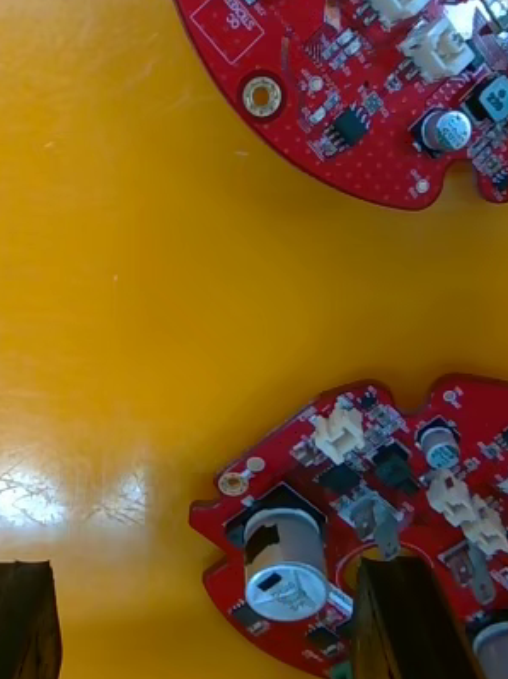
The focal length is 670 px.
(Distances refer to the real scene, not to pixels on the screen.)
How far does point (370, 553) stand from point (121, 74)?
0.360 feet

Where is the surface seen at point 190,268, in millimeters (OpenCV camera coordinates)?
(-12, -13, 126)

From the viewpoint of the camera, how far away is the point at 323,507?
14.4 cm

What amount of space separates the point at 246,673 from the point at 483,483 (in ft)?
0.248

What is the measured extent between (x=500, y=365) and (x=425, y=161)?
0.054 meters

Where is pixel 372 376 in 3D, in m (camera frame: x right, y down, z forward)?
(0.024, 0.007, 0.140)

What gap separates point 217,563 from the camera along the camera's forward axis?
154mm

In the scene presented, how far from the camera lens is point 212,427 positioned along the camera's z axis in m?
0.140

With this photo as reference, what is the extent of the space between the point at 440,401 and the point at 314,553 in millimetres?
38

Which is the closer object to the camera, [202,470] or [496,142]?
[496,142]

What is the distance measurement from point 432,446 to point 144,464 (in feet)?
0.190

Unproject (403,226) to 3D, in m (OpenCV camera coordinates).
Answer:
(0.028, -0.022, 0.128)

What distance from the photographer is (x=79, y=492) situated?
14.3cm

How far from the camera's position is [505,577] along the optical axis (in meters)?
0.152

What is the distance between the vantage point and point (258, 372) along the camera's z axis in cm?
13.7

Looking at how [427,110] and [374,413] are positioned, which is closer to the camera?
[427,110]

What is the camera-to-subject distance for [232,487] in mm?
140

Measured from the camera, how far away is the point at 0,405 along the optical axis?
0.132m

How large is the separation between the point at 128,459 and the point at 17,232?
0.052 metres

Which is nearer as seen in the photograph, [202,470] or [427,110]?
[427,110]

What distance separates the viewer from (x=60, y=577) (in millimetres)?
151
